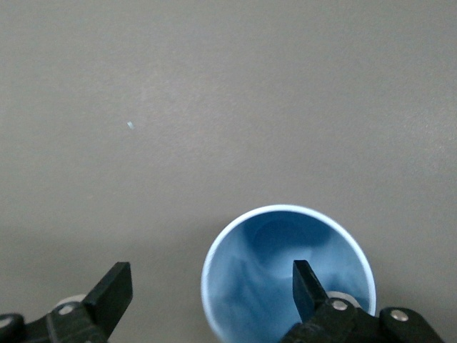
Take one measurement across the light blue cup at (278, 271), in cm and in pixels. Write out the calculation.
Physical span ~ 10.3 cm
Edges: (201, 294), (360, 248)
Span in the image = sqrt((360 - 201)**2 + (294 - 248)**2) = 166 px
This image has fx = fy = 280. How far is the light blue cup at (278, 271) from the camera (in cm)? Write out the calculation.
Distance = focal length * physical span / span in the image = 280 * 10.3 / 166 = 17.4 cm
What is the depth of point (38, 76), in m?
0.280
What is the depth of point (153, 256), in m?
0.246
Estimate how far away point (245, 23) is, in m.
0.251
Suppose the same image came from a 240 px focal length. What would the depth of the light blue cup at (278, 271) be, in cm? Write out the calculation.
Distance = focal length * physical span / span in the image = 240 * 10.3 / 166 = 14.9 cm
